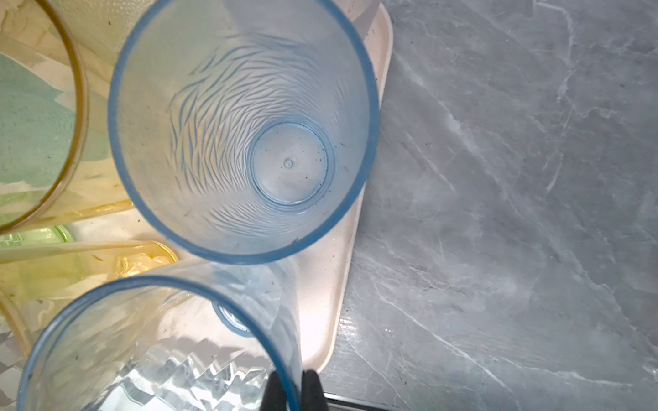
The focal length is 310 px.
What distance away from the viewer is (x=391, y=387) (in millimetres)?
239

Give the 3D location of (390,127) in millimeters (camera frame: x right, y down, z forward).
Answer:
(44, -53, 234)

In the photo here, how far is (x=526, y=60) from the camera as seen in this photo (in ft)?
0.774

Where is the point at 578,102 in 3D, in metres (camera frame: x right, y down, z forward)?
(0.176, -0.068, 0.238)

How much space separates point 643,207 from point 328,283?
229 millimetres

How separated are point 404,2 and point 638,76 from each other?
0.170m

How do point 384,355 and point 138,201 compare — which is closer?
point 138,201

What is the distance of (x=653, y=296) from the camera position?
242mm

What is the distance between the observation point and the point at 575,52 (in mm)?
237

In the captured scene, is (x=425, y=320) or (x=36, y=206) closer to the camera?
(x=36, y=206)

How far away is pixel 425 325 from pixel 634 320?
0.482ft

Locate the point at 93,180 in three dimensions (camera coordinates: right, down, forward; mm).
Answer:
(-88, -9, 107)

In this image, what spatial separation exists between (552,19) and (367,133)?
22.9 cm

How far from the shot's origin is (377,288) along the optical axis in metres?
0.237

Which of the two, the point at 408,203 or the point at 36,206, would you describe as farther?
the point at 408,203

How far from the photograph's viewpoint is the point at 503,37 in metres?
0.235

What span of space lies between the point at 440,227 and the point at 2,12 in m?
0.253

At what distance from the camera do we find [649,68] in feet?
0.783

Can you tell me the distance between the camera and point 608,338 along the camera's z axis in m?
0.242

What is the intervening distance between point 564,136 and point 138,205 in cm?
27.4

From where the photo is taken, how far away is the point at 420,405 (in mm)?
240
